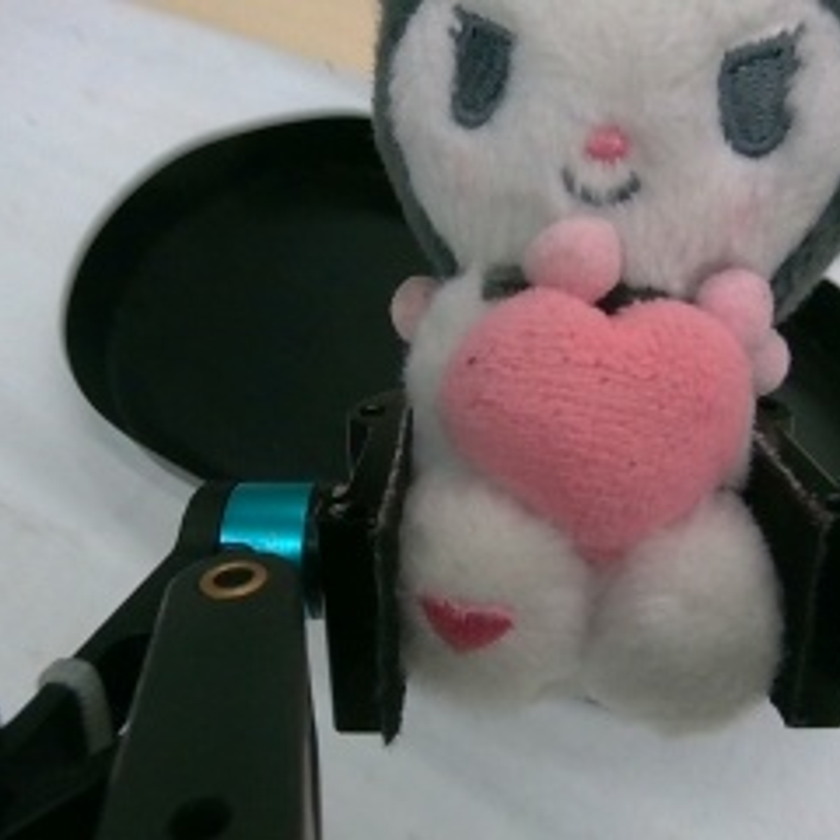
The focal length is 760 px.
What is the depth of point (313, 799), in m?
0.05
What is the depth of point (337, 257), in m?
0.30
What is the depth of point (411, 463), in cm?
8.0
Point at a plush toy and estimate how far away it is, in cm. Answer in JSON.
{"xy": [635, 148], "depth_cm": 6.3}
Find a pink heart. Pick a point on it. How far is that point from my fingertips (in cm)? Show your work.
Where the fingertips would meet: at (543, 462), depth: about 11.2 cm
Pink heart: at (600, 400), depth: about 5.8 cm
Forward = object depth - fingertip depth = 5.8 - 11.2 = -5.4 cm
Right of the fingertips: about 0.0 cm
Down from the fingertips: about -0.8 cm
Straight-line distance = sqrt(forward^2 + right^2 + down^2) = sqrt((-5.4)^2 + 0.0^2 + (-0.8)^2) = 5.5 cm
